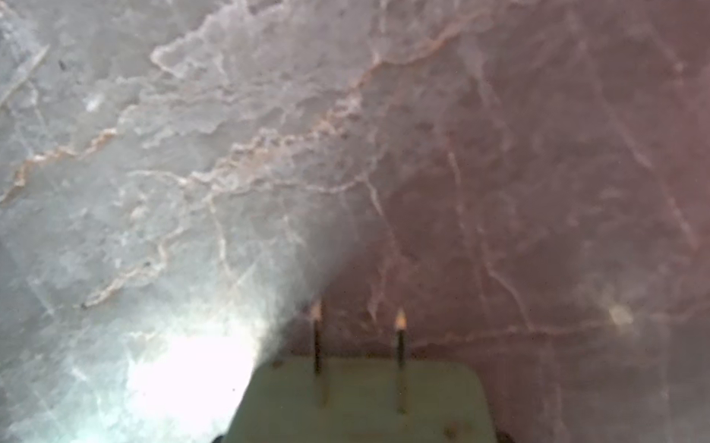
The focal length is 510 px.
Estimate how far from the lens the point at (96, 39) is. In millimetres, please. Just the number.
90
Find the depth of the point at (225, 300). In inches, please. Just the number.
3.9
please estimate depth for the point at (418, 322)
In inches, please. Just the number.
3.8
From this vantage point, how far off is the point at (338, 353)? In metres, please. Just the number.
0.100
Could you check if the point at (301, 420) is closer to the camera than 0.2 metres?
Yep
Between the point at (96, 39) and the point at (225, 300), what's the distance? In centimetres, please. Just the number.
5.1
